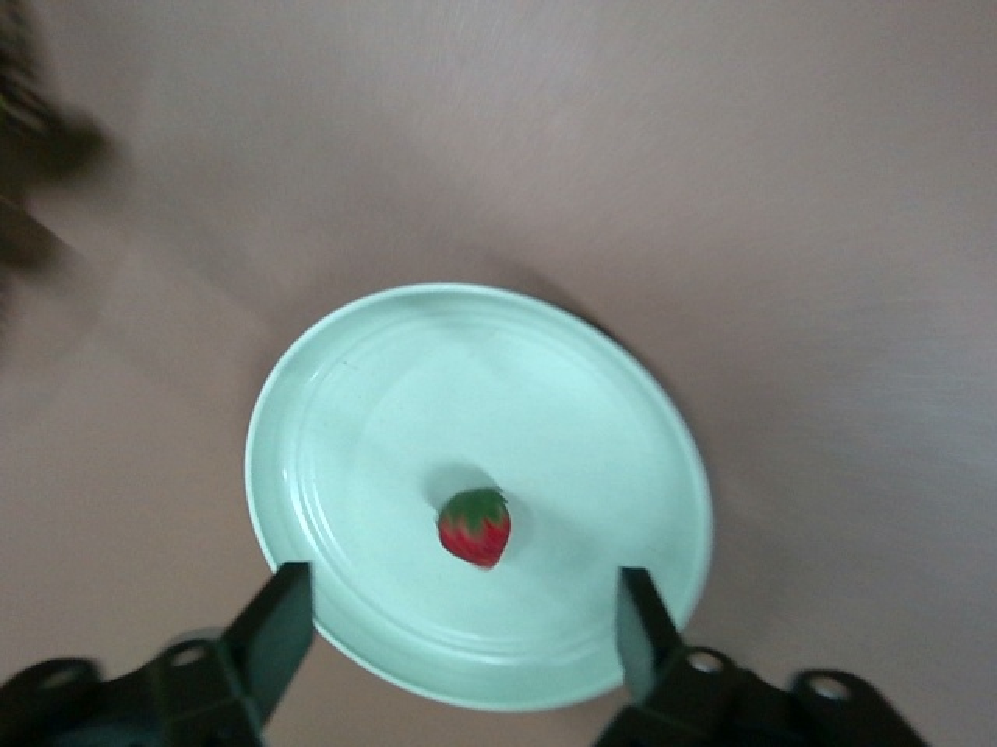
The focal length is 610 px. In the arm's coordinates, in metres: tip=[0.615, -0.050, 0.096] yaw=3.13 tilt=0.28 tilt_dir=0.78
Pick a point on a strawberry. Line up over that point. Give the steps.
Strawberry: pixel (472, 522)
Where the gripper would land: (524, 461)
Gap right in the picture ≈ -0.019 m
Gap up in the picture ≈ -0.021 m
Picture right, in the arm's axes = (cos(yaw), sin(yaw)) = (cos(3.13), sin(3.13)) = (-1.000, 0.012)
Picture up, in the arm's axes = (-sin(yaw), cos(yaw)) = (-0.012, -1.000)
Move = gap right · picture right + gap up · picture up = -0.019 · (-1.000, 0.012) + (-0.021) · (-0.012, -1.000) = (0.019, 0.021) m
Target = tip + move = (0.615, -0.050) + (0.019, 0.021) = (0.634, -0.029) m
Distance to move = √(0.019² + 0.021²) = 0.028 m
Lined up to begin with (within 0.02 m)? 0.028 ≥ 0.02, so no
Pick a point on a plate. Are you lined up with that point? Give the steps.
Plate: pixel (427, 392)
Where the gripper would land: (524, 461)
Gap right in the picture ≈ -0.040 m
Gap up in the picture ≈ 0.029 m
Picture right, in the arm's axes = (cos(yaw), sin(yaw)) = (cos(3.13), sin(3.13)) = (-1.000, 0.012)
Picture up, in the arm's axes = (-sin(yaw), cos(yaw)) = (-0.012, -1.000)
Move = gap right · picture right + gap up · picture up = -0.040 · (-1.000, 0.012) + 0.029 · (-0.012, -1.000) = (0.040, -0.029) m
Target = tip + move = (0.615, -0.050) + (0.040, -0.029) = (0.655, -0.079) m
Distance to move = √(0.040² + (-0.029)²) = 0.049 m
Lined up (within 0.02 m)? 0.049 ≥ 0.02, so no
